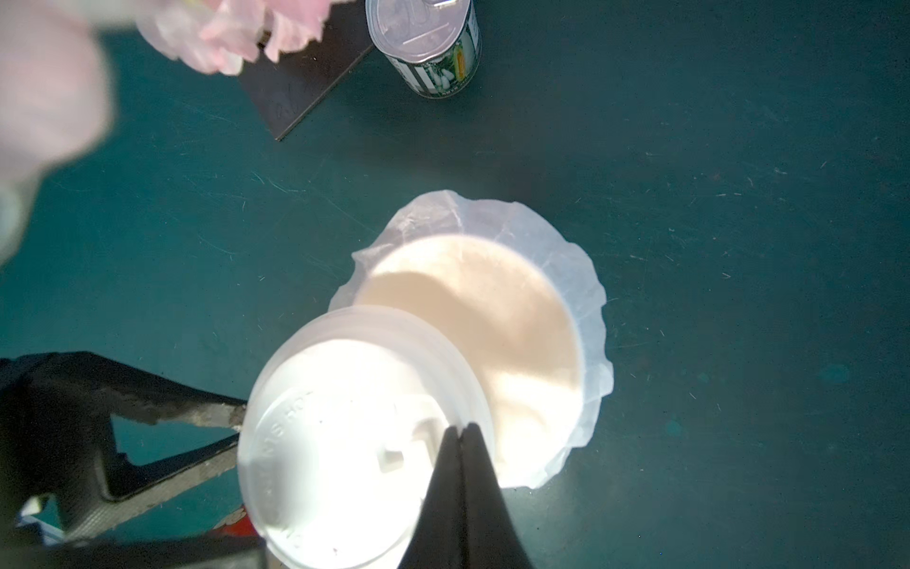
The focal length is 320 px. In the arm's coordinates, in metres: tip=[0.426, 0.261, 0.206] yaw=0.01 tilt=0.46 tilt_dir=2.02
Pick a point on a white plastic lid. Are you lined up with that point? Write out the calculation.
White plastic lid: at (352, 481)
Spot straight below the gripper: (500, 323)
Error right in the picture ≈ -0.026 m
Error up in the picture ≈ -0.002 m
Picture right, in the arm's axes = (cos(yaw), sin(yaw)) = (cos(0.01), sin(0.01)) = (1.000, 0.010)
Picture up, in the arm's axes = (-sin(yaw), cos(yaw)) = (-0.010, 1.000)
Move = error right * picture right + error up * picture up = -0.026 * (1.000, 0.010) + (-0.002) * (-0.010, 1.000) = (-0.026, -0.002) m
Goal = tip + move = (0.426, 0.261) + (-0.026, -0.002) = (0.400, 0.259) m
Length of the move = sqrt((-0.026)^2 + (-0.002)^2) = 0.026 m
Lined up (within 0.02 m)? 0.026 >= 0.02, so no
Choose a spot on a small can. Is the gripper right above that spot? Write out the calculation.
Small can: at (424, 34)
Spot straight below the gripper: (500, 323)
Error right in the picture ≈ -0.052 m
Error up in the picture ≈ 0.201 m
Picture right, in the arm's axes = (cos(yaw), sin(yaw)) = (cos(0.01), sin(0.01)) = (1.000, 0.010)
Picture up, in the arm's axes = (-sin(yaw), cos(yaw)) = (-0.010, 1.000)
Move = error right * picture right + error up * picture up = -0.052 * (1.000, 0.010) + 0.201 * (-0.010, 1.000) = (-0.054, 0.200) m
Goal = tip + move = (0.426, 0.261) + (-0.054, 0.200) = (0.372, 0.461) m
Length of the move = sqrt((-0.054)^2 + 0.200^2) = 0.207 m
Lined up (within 0.02 m)? 0.207 >= 0.02, so no
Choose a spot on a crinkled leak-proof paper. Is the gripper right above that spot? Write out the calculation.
Crinkled leak-proof paper: at (441, 214)
Spot straight below the gripper: (500, 323)
Error right in the picture ≈ -0.010 m
Error up in the picture ≈ 0.069 m
Picture right, in the arm's axes = (cos(yaw), sin(yaw)) = (cos(0.01), sin(0.01)) = (1.000, 0.010)
Picture up, in the arm's axes = (-sin(yaw), cos(yaw)) = (-0.010, 1.000)
Move = error right * picture right + error up * picture up = -0.010 * (1.000, 0.010) + 0.069 * (-0.010, 1.000) = (-0.011, 0.069) m
Goal = tip + move = (0.426, 0.261) + (-0.011, 0.069) = (0.415, 0.330) m
Length of the move = sqrt((-0.011)^2 + 0.069^2) = 0.070 m
Lined up (within 0.02 m)? 0.070 >= 0.02, so no
